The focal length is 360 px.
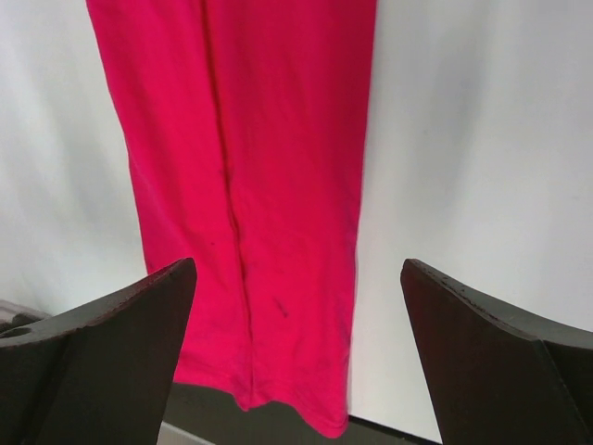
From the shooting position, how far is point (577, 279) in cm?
20.8

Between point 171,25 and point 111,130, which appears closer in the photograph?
point 171,25

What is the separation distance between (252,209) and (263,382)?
0.18 meters

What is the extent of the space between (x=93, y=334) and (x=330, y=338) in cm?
24.2

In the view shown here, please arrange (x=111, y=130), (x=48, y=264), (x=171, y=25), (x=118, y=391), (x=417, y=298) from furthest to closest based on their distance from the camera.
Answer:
(x=48, y=264), (x=111, y=130), (x=171, y=25), (x=417, y=298), (x=118, y=391)

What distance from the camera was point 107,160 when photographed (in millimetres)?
332

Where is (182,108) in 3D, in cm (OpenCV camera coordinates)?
(-8.9, -8.8, 27.2)

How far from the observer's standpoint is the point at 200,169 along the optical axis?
286 mm

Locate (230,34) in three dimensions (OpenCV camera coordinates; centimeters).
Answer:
(-4.6, -12.4, 23.5)

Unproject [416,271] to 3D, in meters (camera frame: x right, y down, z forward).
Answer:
(0.043, 0.017, 0.133)

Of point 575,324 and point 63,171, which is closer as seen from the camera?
point 575,324

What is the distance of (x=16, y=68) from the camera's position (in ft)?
1.09

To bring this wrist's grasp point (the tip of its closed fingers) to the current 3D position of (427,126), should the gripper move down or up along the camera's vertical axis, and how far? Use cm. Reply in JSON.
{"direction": "up", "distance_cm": 7.4}

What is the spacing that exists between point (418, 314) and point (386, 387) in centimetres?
20.2

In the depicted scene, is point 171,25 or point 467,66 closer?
point 467,66

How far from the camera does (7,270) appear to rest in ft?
1.65

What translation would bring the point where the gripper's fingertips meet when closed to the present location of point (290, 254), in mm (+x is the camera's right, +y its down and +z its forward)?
(-7, 6, 132)

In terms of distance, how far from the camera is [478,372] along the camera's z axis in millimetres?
86

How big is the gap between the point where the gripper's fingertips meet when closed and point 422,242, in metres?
0.12

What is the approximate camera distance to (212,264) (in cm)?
32.2

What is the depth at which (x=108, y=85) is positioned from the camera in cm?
28.7

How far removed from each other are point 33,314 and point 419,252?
0.56 m

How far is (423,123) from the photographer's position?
8.26 inches

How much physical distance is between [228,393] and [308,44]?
1.153ft

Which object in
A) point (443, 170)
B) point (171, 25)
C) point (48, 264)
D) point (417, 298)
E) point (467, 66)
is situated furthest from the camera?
point (48, 264)

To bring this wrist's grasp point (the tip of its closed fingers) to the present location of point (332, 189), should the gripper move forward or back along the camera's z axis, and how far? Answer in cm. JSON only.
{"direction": "forward", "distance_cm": 9.8}

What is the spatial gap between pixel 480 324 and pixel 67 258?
18.42 inches
